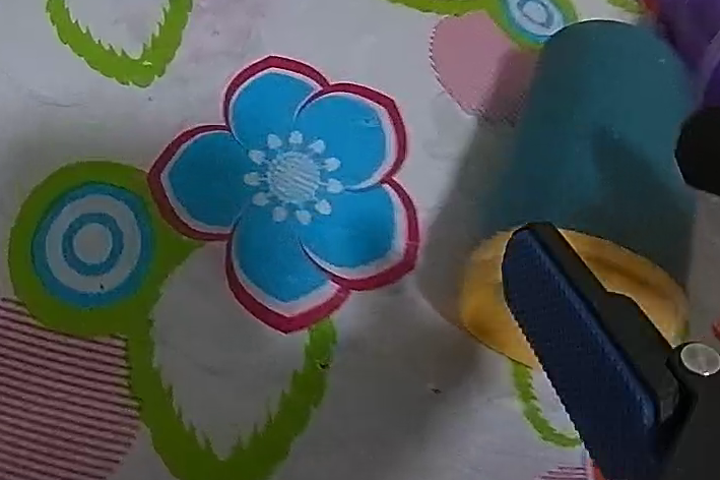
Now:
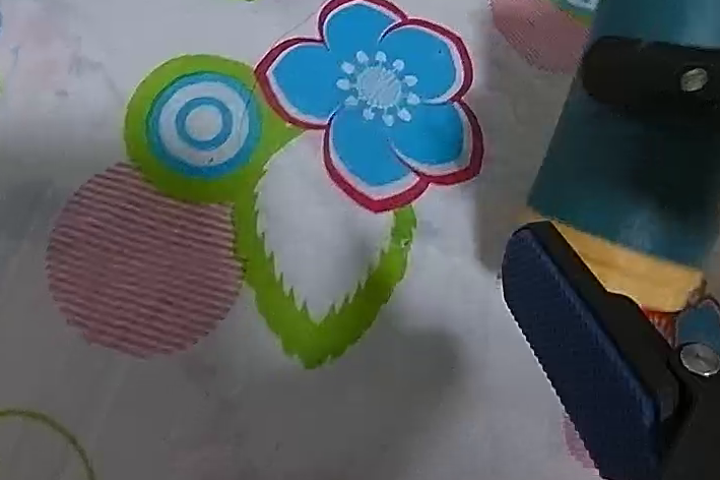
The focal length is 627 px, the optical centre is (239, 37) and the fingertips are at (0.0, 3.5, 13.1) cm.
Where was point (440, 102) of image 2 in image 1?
[366, 186]
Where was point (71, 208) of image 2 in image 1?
out of view
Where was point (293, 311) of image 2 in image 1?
[196, 450]
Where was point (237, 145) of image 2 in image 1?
[128, 267]
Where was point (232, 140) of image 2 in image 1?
[123, 262]
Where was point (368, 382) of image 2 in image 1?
out of view
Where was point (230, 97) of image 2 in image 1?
[120, 210]
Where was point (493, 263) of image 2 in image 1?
[428, 375]
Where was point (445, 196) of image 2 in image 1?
[370, 303]
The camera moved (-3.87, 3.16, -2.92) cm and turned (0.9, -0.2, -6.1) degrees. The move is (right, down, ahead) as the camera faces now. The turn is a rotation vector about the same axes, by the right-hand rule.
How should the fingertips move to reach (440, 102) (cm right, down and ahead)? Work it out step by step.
Same point in image 1: (366, 186)
Lens distortion: small
Corrected for the turn = (366, 186) rotated by (-0.9, 0.2, 6.1) degrees = (352, 209)
Disparity in y = 209 - 102 = 107 px
Pixels from centre = 209 - 37 = 172 px
Depth = (focal length × move down - pixels from centre × move ahead) / disparity = (627 × 3.16 - 172 × (-2.92)) / 107 = (1981.32 - (-502.24)) / 107 = 2483.56 / 107 = 23.2 cm
Right of the camera ≈ 7.7 cm
Down from the camera ≈ 2.5 cm
From the fingertips = (right, down, depth) - fingertips = (7.7, 2.5, 23.2) - (0.0, 3.5, 13.1) = (7.7, -1.0, 10.1) cm
Would closing now pinch that exact spot? no
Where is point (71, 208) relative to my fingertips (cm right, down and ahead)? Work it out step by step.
Same point in image 1: out of view, so can't triangulate
Estimated depth ≈ 18.0 cm
Right of the camera ≈ -5.1 cm
Down from the camera ≈ 5.2 cm
From the fingertips = (right, down, depth) - fingertips = (-5.1, 5.2, 18.0) - (0.0, 3.5, 13.1) = (-5.1, 1.7, 4.9) cm
Would closing now pinch that exact spot? no
